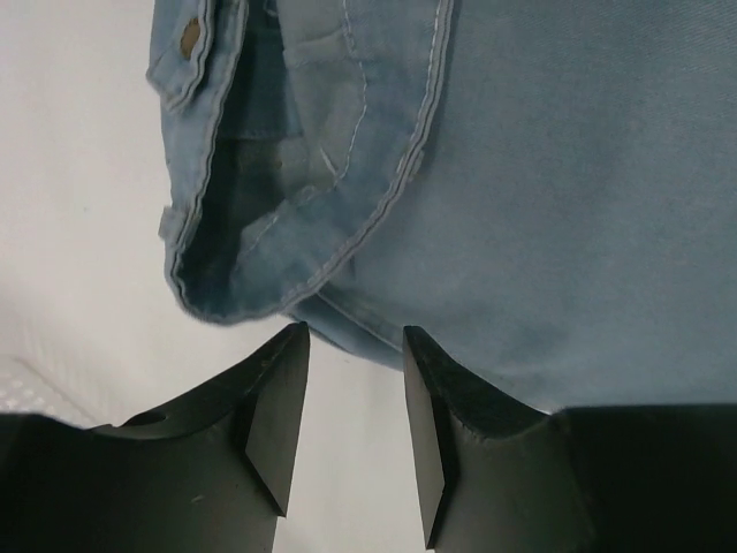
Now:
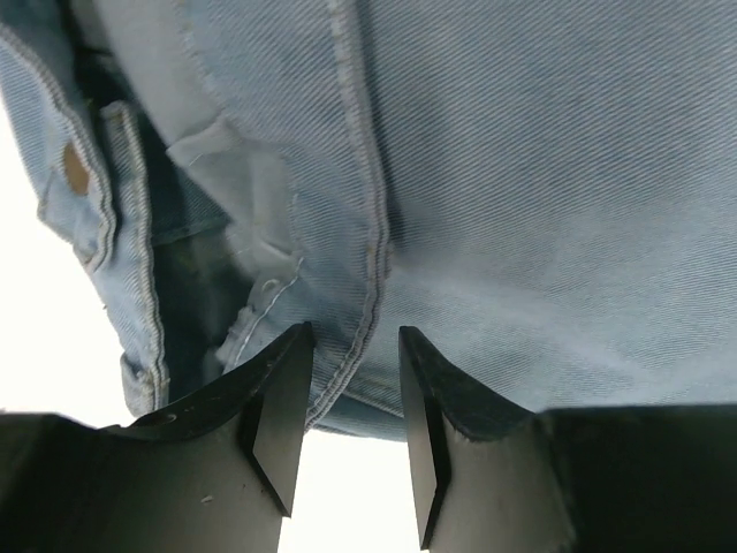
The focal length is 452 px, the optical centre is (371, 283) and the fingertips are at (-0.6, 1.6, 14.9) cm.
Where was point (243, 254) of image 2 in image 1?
[293, 164]
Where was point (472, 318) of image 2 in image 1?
[457, 265]
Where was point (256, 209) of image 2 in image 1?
[328, 120]
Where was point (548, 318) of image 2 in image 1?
[518, 270]
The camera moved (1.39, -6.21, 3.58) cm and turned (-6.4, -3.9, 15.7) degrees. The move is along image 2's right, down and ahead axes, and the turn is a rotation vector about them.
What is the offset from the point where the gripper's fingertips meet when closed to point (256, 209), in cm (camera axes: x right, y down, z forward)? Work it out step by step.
Match in image 1: (328, 120)
Lens distortion: small
Without the rotation = (328, 120) rotated by (6.4, 3.9, -15.7) degrees = (306, 77)
Parallax in y = 77 - 209 = -132 px
Pixels from centre = 77 - 283 = -206 px
Depth = (focal length × move down - pixels from centre × move ahead) / parallax = (452 × (-6.21) - (-206) × 3.58) / (-132) = (-2806.92 - (-737.48)) / (-132) = -2069.44 / (-132) = 15.7 cm
Right of the camera = (x - centre x) × depth / focal length = (256 - 371) × 15.7 / 452 = -4.0 cm
Down from the camera = (y - centre y) × depth / focal length = (209 - 283) × 15.7 / 452 = -2.6 cm
Offset = (right, down, depth) - fingertips = (-4.0, -2.6, 15.7) - (-0.6, 1.6, 14.9) = (-3.4, -4.2, 0.8) cm
Between the fingers? no
